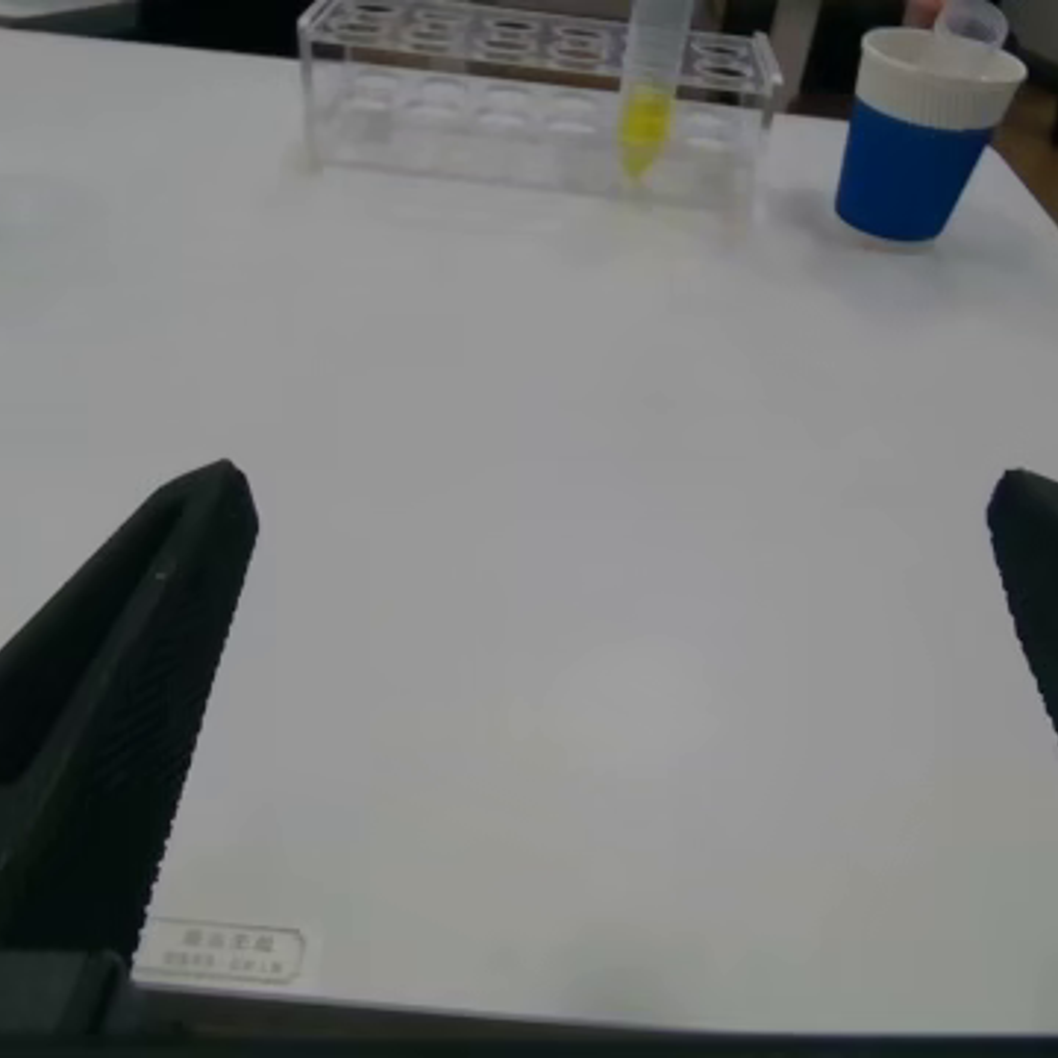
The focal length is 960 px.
**How far away from the viewer does the cup near (927, 113) sit (m)? No need to be exact.**
0.44 m

**how wide would u say the cup near (927, 113) is
In m, please. No need to be exact.**
0.06 m

